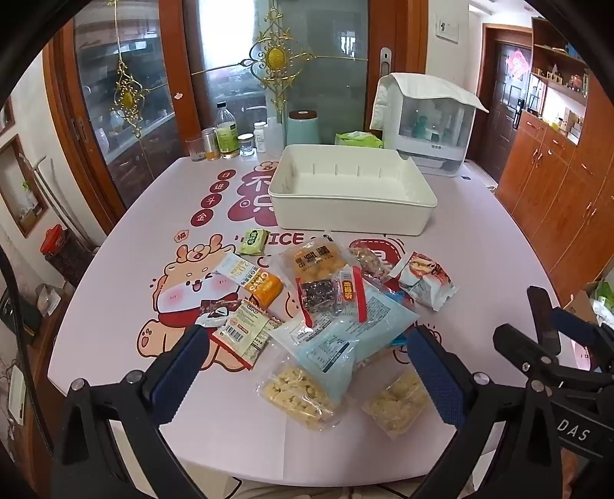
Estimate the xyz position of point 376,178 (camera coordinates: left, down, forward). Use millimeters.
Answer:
(-188, -216, 580)

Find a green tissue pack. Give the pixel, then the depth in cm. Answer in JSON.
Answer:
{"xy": [357, 140], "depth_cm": 62.6}

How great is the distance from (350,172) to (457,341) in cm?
47.2

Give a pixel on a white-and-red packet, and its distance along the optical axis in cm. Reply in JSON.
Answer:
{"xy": [426, 284], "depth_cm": 30.6}

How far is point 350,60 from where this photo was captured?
1.757 ft

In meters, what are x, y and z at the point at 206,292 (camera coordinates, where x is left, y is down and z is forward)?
(0.162, 0.053, 0.362)

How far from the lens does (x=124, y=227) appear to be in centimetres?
49.8

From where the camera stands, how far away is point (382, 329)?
0.810 ft

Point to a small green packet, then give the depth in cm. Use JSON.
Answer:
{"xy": [253, 242], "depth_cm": 41.2}

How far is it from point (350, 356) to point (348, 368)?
14 millimetres

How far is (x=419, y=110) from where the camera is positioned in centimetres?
48.2

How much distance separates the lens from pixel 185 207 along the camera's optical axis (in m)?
0.53

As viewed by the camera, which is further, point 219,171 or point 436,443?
point 219,171

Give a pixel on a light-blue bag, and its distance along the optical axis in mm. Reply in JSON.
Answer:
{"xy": [338, 338], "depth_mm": 251}

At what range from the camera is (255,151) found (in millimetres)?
724

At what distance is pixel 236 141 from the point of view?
26.86 inches

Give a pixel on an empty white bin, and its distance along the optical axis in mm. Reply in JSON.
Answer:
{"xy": [353, 219], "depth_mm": 417}

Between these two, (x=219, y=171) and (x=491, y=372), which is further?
(x=219, y=171)

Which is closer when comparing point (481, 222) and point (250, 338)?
point (250, 338)

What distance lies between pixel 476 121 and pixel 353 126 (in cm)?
283.9

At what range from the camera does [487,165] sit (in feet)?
7.29

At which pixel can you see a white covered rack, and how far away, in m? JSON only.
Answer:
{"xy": [426, 119], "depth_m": 0.500}

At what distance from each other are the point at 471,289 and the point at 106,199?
157.0 cm
